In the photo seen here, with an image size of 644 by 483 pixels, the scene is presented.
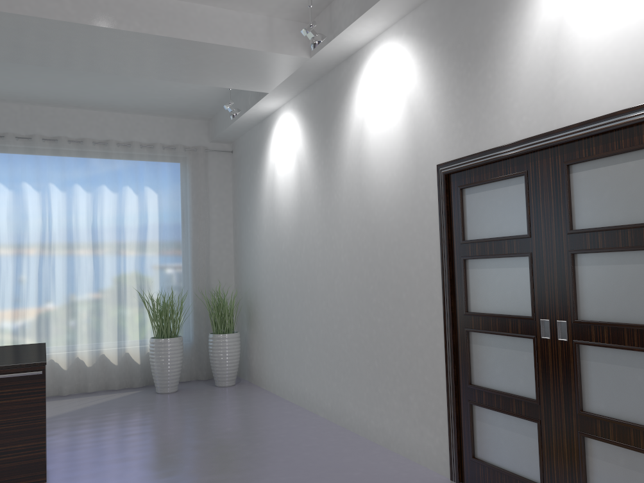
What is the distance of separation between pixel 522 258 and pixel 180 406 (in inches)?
166

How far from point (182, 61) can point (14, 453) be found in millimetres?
3216

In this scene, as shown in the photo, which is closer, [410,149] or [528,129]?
[528,129]

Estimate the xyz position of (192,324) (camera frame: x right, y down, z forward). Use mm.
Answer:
(-1712, 1096, 7540)

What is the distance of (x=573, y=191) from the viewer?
2865mm

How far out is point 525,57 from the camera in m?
3.10

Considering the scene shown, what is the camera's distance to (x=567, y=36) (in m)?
2.84

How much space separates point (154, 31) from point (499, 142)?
2.70 metres

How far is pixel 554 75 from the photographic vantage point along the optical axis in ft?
9.58

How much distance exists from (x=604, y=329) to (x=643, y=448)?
0.54 meters

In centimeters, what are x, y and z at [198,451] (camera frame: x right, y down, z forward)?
(-97, 165, 445)

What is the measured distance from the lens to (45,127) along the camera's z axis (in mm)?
6942

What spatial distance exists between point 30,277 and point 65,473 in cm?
334

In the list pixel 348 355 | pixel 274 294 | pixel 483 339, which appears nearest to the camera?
pixel 483 339

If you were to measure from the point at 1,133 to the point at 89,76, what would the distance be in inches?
61.5

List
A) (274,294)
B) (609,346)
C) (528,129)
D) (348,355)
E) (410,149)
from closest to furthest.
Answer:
(609,346)
(528,129)
(410,149)
(348,355)
(274,294)

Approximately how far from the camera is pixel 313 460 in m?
4.16

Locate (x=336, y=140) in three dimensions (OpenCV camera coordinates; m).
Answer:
(0.13, -0.90, 5.10)

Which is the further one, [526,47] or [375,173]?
[375,173]

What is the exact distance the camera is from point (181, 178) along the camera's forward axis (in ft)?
24.7

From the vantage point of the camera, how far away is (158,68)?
5.00m

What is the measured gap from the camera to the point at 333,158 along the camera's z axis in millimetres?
5144

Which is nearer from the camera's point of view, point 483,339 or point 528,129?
point 528,129
